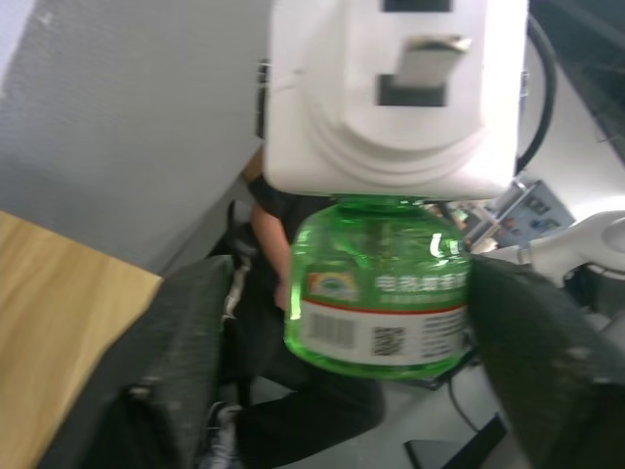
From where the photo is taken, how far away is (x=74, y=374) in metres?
0.338

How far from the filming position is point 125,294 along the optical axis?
449 mm

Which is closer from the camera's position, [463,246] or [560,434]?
[560,434]

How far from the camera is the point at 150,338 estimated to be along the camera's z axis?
0.064 meters

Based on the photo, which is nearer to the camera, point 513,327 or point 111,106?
point 513,327

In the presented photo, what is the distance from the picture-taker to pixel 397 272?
3.34 inches

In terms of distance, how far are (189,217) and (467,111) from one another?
30.45 inches

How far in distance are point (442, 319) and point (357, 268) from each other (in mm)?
23

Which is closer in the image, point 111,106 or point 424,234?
point 424,234

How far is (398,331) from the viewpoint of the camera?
0.085 meters

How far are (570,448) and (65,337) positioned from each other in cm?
40.9

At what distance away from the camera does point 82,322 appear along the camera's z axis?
383mm

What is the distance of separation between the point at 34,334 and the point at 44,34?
40.1cm

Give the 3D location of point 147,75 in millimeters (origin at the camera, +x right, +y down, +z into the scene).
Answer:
(-241, -237, 572)

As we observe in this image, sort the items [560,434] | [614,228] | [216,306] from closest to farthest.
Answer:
1. [560,434]
2. [216,306]
3. [614,228]

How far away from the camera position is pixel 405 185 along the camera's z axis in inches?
3.13

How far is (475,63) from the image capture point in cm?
7.1

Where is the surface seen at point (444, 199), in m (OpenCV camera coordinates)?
(0.030, -0.008, 0.085)

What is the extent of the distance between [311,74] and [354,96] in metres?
0.012

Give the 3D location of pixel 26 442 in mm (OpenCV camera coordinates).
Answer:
(-205, 151, 279)

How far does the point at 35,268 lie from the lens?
397 mm

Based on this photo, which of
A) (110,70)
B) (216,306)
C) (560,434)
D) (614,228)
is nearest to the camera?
(560,434)
